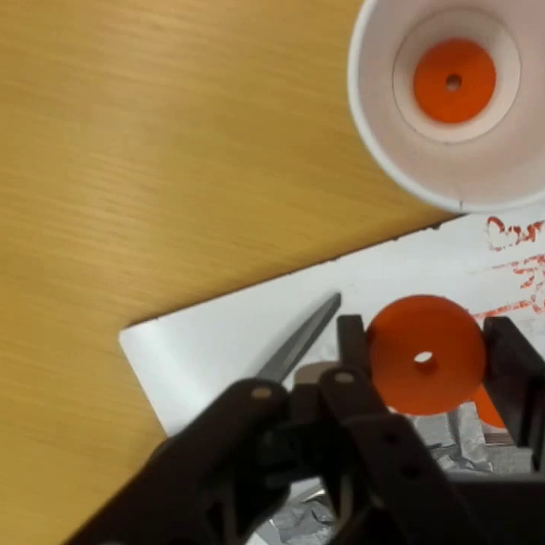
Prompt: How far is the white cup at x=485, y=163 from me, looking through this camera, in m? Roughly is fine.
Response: 0.23 metres

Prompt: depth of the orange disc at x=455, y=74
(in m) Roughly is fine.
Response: 0.26 metres

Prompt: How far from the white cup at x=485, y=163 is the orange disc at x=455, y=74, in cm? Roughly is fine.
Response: 6 centimetres

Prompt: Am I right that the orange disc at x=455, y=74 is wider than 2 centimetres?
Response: Yes

